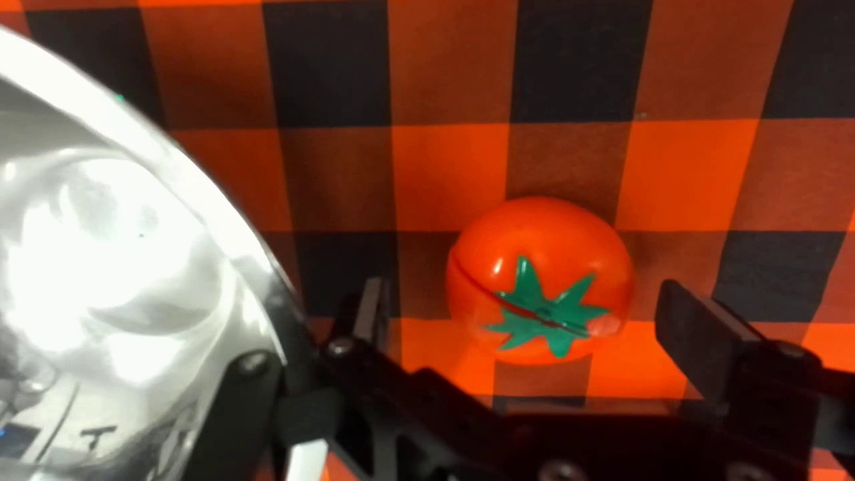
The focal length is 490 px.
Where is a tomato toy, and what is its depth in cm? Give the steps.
Location: (538, 271)
Edge pixels: (446, 280), (632, 280)
Span in the image = 632 - 446 = 186 px
Physical span ~ 6.1 cm
Distance = focal length * physical span / span in the image = 490 * 6.1 / 186 = 16.1 cm
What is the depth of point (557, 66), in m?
0.162
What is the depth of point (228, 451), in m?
0.084
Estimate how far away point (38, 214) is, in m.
0.180
